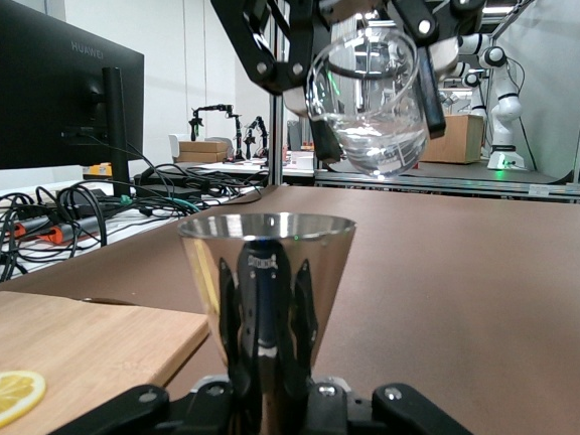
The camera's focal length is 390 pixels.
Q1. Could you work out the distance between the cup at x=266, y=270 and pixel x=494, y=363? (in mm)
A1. 319 mm

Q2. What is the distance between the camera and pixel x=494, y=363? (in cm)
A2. 32.4 cm

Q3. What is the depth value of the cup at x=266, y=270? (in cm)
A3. 8.5 cm

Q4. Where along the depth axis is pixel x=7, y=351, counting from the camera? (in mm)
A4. 302 mm

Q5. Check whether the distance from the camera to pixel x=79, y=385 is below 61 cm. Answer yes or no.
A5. yes

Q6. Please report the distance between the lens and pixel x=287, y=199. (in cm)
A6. 110.8 cm

